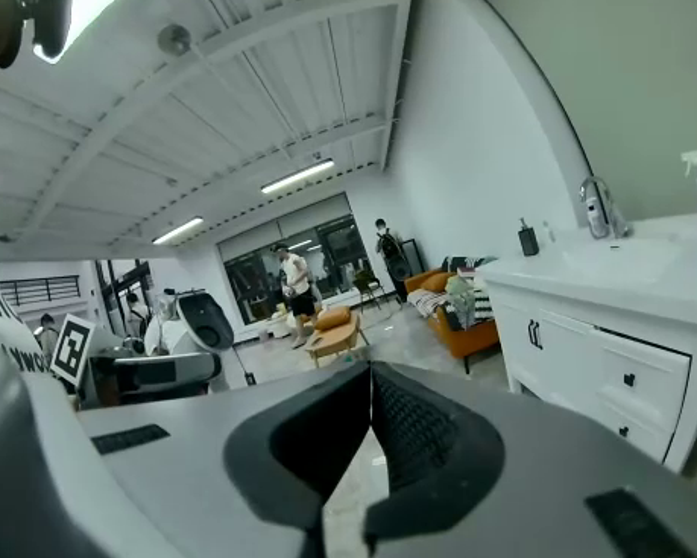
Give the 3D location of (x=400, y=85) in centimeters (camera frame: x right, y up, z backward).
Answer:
(57.7, 232.6, -214.7)

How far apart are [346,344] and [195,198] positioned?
341.6 cm

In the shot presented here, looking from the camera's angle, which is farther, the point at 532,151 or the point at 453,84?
the point at 453,84

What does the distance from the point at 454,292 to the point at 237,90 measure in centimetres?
270.2

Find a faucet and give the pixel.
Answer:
(620, 225)

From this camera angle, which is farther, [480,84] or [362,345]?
[362,345]

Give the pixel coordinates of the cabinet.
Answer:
[624, 348]

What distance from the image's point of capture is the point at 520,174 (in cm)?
103.5

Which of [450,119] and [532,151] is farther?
[450,119]

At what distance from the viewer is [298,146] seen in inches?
119.54

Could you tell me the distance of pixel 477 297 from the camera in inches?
55.01

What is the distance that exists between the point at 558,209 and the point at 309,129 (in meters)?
3.10

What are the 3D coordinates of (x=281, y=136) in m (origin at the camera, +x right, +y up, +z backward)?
(-0.965, 1.924, -2.753)

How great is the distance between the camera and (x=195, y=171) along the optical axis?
276.9 centimetres

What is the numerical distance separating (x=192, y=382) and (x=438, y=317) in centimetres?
153.9

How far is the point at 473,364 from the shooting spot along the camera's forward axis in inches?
61.46

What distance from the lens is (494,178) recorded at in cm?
131.2

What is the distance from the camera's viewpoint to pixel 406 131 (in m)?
2.65

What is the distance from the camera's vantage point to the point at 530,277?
0.63 m
